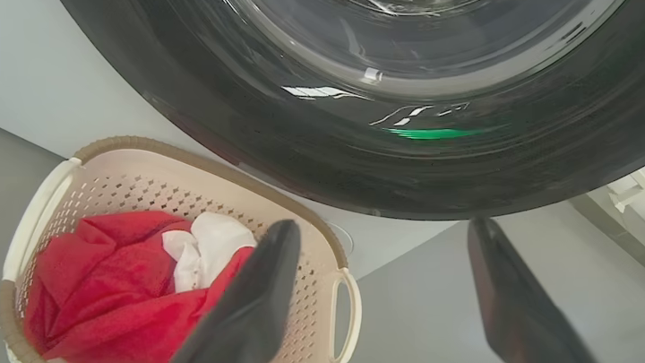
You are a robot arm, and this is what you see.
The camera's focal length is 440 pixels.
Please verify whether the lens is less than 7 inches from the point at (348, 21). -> No
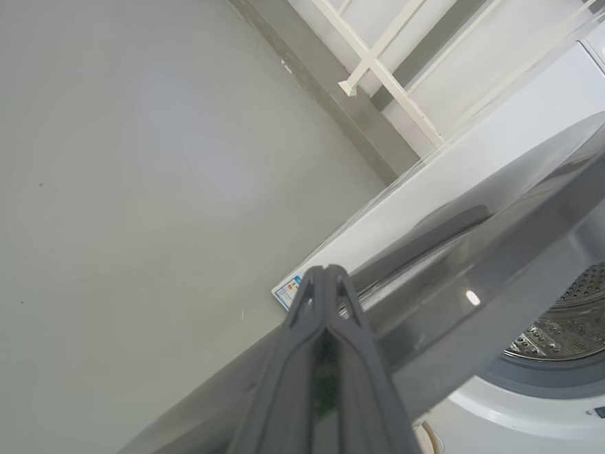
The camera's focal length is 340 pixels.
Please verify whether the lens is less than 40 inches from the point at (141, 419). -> Yes
